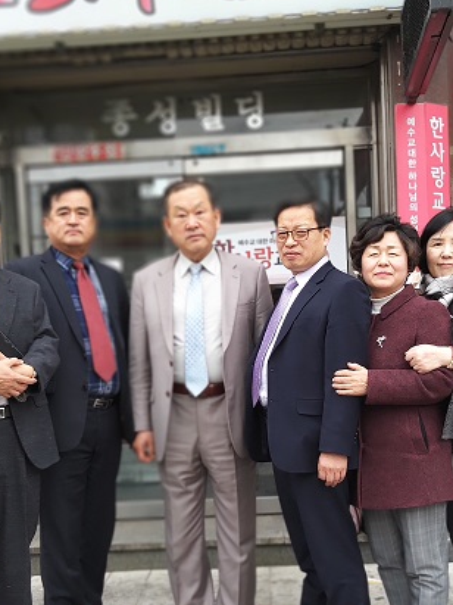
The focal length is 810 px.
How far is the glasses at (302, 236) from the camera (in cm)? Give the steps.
Edge pixels: (273, 232), (324, 229)
Actual size: about 17.0 cm
Size in pixels = sqrt((324 - 273)^2 + (232 - 229)^2) = 51 px
Distance from the camera = focal length * actual size / size in pixels = 810 * 17.0 / 51 = 270.0 cm
